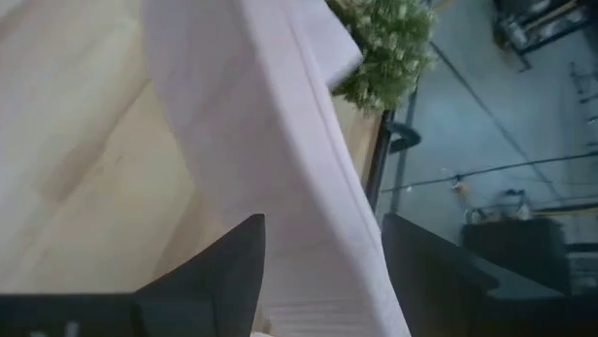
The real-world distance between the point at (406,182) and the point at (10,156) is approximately 1.99 metres.
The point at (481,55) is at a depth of 3.32 metres.
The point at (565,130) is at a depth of 4.48 metres.
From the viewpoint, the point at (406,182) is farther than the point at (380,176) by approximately 1.43 metres.
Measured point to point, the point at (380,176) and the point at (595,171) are 5.04 metres apart.
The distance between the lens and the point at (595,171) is 4.05 metres.
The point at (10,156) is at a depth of 0.29 metres.
